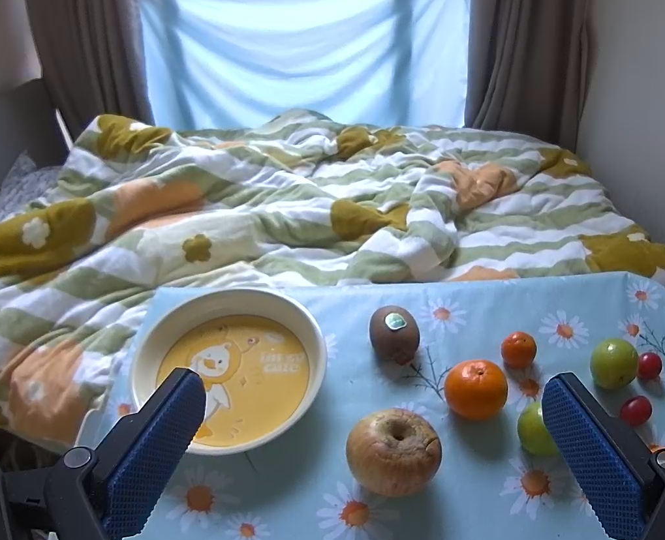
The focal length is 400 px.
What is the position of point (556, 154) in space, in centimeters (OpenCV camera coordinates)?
(71.3, -37.3, 110.8)

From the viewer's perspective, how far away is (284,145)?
117.3 cm

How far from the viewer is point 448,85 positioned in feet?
4.790

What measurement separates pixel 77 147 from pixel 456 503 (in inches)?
48.83

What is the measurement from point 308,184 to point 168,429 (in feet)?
2.973

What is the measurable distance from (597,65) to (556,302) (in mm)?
1146

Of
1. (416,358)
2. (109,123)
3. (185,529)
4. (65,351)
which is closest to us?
(185,529)

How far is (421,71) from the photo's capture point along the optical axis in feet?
4.677

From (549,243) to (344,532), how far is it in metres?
0.739

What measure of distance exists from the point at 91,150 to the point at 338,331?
1.003 m

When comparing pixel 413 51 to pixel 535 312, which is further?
pixel 413 51

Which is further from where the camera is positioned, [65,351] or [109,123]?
[109,123]

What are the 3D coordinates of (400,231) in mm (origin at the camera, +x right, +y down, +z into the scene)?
(131, -74, 768)

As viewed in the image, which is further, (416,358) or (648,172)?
(648,172)

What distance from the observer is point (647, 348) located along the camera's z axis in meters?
0.357

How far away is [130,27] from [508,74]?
4.562 feet

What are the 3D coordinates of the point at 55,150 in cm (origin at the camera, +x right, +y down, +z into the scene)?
(-114.2, -46.3, 129.8)

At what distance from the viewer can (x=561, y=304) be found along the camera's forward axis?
1.404ft

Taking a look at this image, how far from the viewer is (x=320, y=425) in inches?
13.56

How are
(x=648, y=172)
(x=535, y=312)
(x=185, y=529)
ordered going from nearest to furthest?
(x=185, y=529) → (x=535, y=312) → (x=648, y=172)

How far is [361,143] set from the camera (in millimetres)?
1195

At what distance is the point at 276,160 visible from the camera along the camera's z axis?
1048mm

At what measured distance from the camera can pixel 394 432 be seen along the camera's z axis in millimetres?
280
